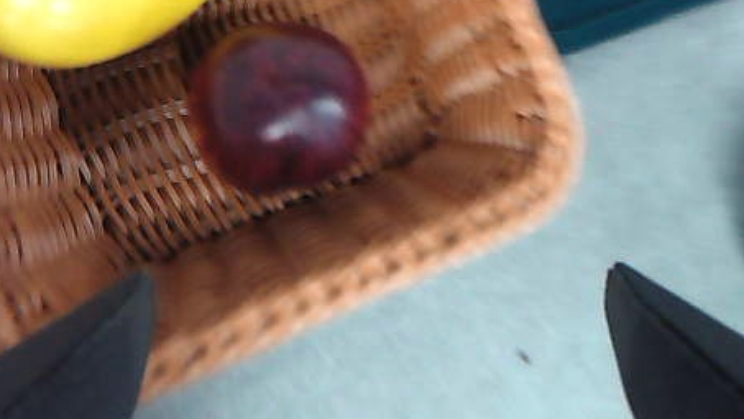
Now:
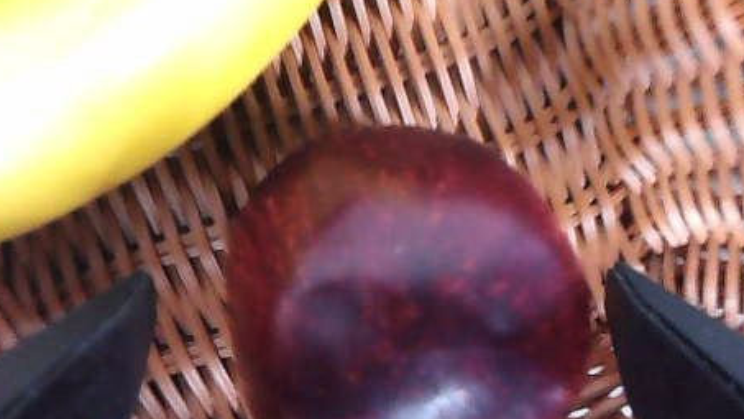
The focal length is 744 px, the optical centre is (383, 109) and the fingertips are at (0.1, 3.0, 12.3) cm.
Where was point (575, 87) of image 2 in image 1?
[388, 26]
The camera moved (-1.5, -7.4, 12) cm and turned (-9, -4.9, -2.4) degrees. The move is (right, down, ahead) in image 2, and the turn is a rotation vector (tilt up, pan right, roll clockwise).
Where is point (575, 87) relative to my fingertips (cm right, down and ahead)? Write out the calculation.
In image 1: (388, 26)
Lens distortion: small
With the camera's turn undone = (388, 26) rotated by (9, 4.9, 2.4) degrees = (459, -94)
Disparity in y = -94 - 87 = -181 px
Pixels from centre = -94 - 109 = -203 px
Depth = (focal length × move down - pixels from centre × move ahead) / disparity = (744 × (-7.4) - (-203) × 12) / (-181) = (-5505.6 - (-2436)) / (-181) = -3069.6 / (-181) = 17.0 cm
Right of the camera = (x - centre x) × depth / focal length = (575 - 383) × 17.0 / 744 = 4.4 cm
Down from the camera = (y - centre y) × depth / focal length = (87 - 109) × 17.0 / 744 = -0.5 cm
From the fingertips = (right, down, depth) - fingertips = (4.4, -0.5, 17.0) - (0.1, 3.0, 12.3) = (4.3, -3.5, 4.7) cm
If I closed now, would that point be between the fingertips? no
